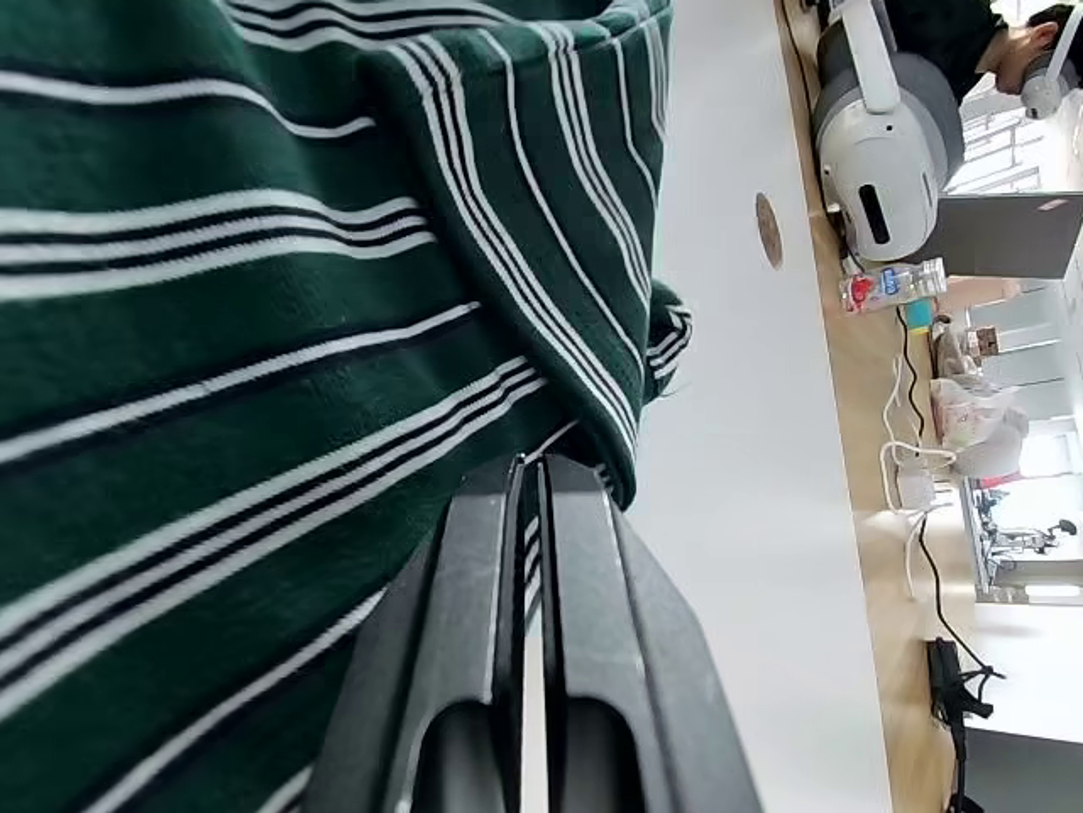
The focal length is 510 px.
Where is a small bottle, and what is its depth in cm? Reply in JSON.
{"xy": [901, 283], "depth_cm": 46.8}
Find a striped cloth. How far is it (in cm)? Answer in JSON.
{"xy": [325, 244], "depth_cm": 9.4}
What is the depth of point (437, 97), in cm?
10.8
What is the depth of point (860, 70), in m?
0.459
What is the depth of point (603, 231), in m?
0.139
